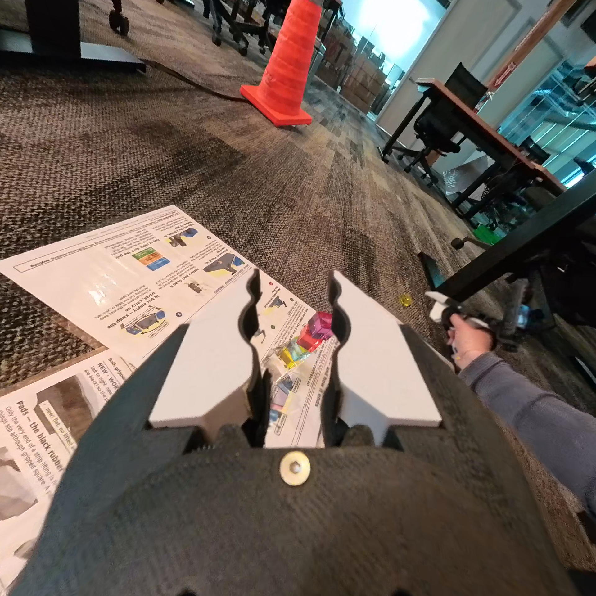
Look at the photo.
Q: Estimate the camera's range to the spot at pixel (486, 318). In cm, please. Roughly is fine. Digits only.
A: 48
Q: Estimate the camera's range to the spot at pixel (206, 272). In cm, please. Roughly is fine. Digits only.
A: 43
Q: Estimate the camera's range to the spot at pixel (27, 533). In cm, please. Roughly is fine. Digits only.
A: 19
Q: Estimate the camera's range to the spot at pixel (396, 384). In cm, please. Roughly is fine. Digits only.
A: 7
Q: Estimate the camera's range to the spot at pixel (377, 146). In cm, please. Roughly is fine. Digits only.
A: 297
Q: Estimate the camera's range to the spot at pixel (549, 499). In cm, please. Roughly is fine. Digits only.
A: 52
